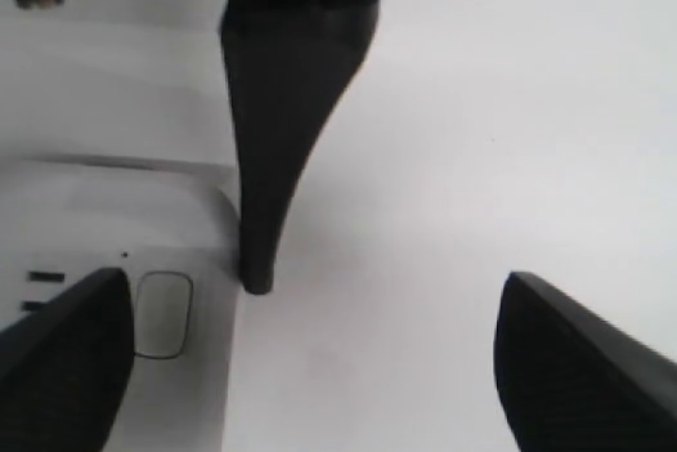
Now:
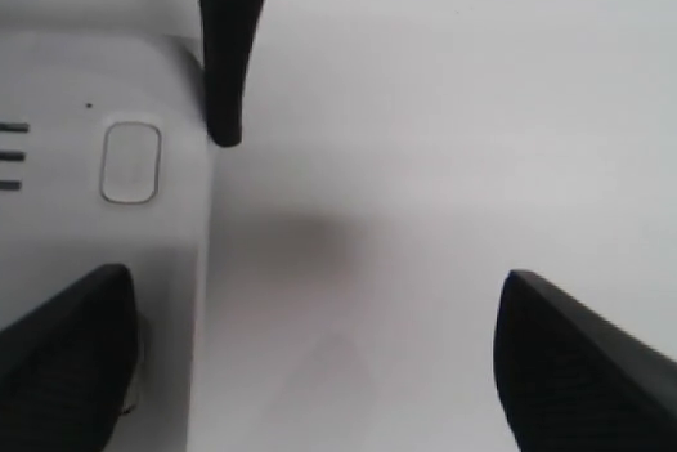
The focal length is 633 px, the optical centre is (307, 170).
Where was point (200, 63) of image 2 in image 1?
[235, 209]
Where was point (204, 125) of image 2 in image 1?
[236, 273]
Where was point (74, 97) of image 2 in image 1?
[109, 244]
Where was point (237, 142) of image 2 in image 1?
[268, 290]
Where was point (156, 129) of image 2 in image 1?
[188, 277]
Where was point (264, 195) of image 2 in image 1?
[293, 330]
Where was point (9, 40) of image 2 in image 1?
[50, 186]
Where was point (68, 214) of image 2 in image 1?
hidden
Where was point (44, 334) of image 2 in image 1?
on the gripper
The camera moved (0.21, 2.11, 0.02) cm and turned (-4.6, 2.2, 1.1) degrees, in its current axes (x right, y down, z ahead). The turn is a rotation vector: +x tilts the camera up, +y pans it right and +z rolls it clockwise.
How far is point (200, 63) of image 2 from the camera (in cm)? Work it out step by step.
Same point in image 1: (235, 209)
Lens distortion: small
Corrected for the turn = (235, 209) rotated by (4.6, -2.2, -1.1) degrees = (211, 160)
Shift in y = 160 − 63 = 97 px
Pixels from centre = 160 − 170 = -10 px
Depth = (focal length × move down − pixels from centre × move ahead) / shift = (633 × 2.11 − (-10) × 0.02) / 97 = (1335.63 − (-0.2)) / 97 = 1335.83 / 97 = 13.8 cm
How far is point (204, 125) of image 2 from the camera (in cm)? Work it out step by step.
Same point in image 1: (236, 273)
Lens distortion: small
Corrected for the turn = (236, 273) rotated by (4.6, -2.2, -1.1) degrees = (214, 223)
Shift in y = 223 − 125 = 98 px
Pixels from centre = 223 − 170 = 53 px
Depth = (focal length × move down − pixels from centre × move ahead) / shift = (633 × 2.11 − 53 × 0.02) / 98 = (1335.63 − 1.06) / 98 = 1334.57 / 98 = 13.6 cm
